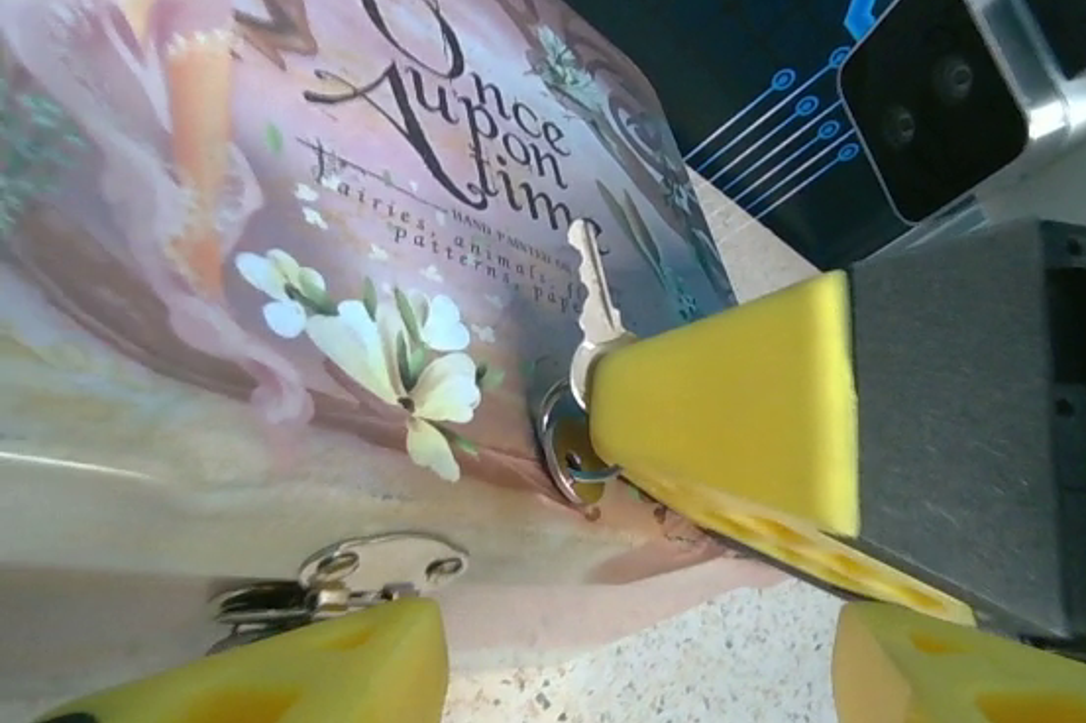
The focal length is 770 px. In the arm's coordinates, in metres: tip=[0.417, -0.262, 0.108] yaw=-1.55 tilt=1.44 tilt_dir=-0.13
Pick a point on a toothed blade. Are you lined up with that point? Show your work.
Toothed blade: at (590, 289)
Spot straight below the gripper: (579, 668)
Offset right in the image ≈ -0.021 m
Offset up in the image ≈ 0.044 m
Image right, in the arm's axes = (cos(yaw), sin(yaw)) = (cos(-1.55), sin(-1.55)) = (0.021, -1.000)
Image up, in the arm's axes = (-sin(yaw), cos(yaw)) = (1.000, 0.021)
Move = offset right * image right + offset up * image up = -0.021 * (0.021, -1.000) + 0.044 * (1.000, 0.021) = (0.044, 0.022) m
New position = tip + move = (0.417, -0.262) + (0.044, 0.022) = (0.461, -0.240) m
Length of the move = sqrt(0.044^2 + 0.022^2) = 0.049 m
Lined up (within 0.02 m)? 0.049 >= 0.02, so no
